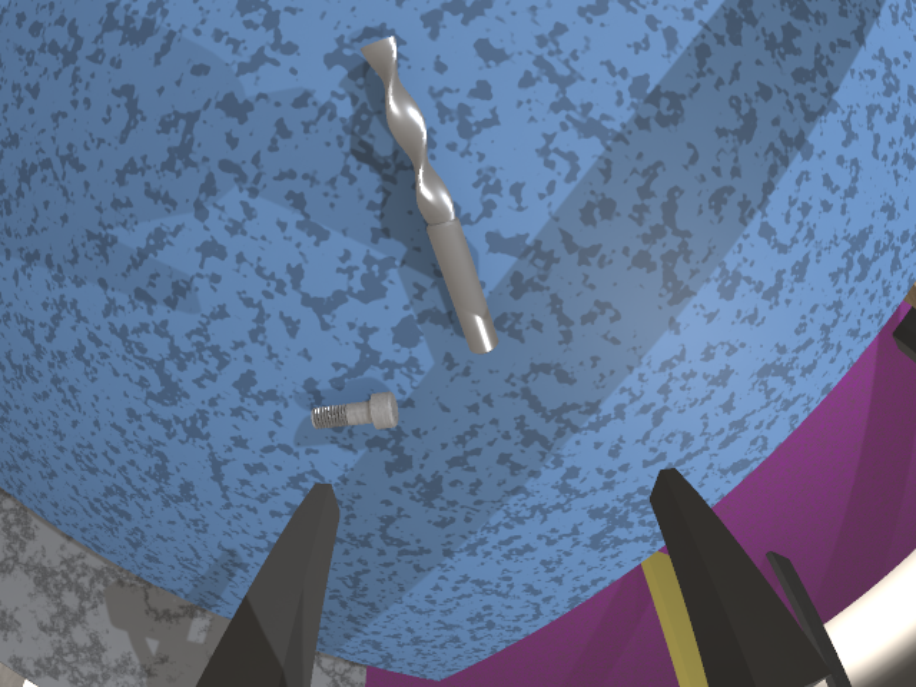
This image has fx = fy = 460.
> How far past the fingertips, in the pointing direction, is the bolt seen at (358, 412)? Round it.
6 cm
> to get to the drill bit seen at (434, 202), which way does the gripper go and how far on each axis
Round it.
left: 2 cm, up: 7 cm, forward: 7 cm
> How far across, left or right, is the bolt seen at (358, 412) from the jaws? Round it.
left: 5 cm
